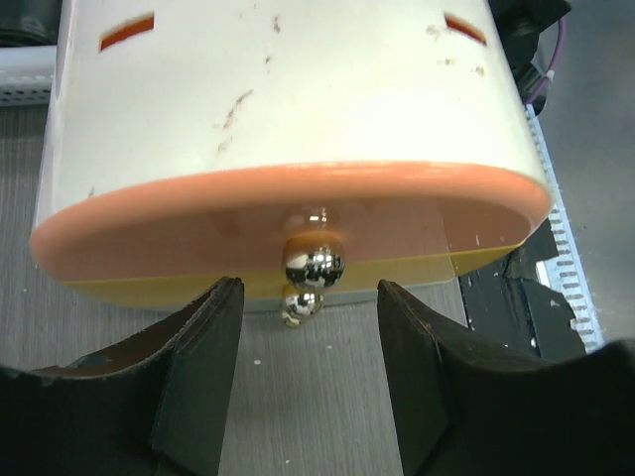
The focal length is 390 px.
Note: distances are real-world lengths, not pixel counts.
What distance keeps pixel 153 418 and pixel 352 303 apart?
286 mm

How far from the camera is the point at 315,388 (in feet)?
1.059

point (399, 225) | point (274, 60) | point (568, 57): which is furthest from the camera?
point (568, 57)

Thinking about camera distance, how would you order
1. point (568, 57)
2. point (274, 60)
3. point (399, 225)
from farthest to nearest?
point (568, 57), point (399, 225), point (274, 60)

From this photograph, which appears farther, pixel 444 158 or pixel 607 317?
pixel 607 317

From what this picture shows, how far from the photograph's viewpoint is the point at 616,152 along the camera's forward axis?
42.0cm

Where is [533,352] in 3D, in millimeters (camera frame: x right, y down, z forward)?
(195, 102, 350)

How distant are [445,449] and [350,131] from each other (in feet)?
0.273

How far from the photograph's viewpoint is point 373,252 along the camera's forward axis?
0.175 metres

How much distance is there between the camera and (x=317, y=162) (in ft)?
0.358

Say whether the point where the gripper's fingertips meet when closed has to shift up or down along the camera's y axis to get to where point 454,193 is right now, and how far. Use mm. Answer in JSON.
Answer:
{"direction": "up", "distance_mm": 33}

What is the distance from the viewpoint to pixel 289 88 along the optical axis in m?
0.113

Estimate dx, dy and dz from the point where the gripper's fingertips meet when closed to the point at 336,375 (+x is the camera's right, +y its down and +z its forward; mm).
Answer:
(19, 96, 178)

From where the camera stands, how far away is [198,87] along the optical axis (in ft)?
0.373

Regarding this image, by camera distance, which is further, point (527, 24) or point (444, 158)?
point (527, 24)

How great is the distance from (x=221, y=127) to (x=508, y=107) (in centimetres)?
10.6

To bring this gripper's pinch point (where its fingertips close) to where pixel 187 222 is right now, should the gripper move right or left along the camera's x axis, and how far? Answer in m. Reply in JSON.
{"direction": "left", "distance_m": 0.038}

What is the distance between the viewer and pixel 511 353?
0.263ft

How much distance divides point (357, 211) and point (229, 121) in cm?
4.9

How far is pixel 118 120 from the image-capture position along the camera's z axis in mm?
120

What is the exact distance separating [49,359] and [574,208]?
502mm

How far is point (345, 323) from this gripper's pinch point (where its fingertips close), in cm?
20.0

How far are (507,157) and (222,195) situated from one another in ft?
0.316

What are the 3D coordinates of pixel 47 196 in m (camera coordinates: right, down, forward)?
(-0.094, -0.015, 0.133)

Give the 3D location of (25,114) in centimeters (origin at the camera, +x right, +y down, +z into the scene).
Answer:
(-27.3, -11.7, 35.9)

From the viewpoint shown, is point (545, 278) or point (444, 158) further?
point (545, 278)

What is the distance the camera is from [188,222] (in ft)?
0.400
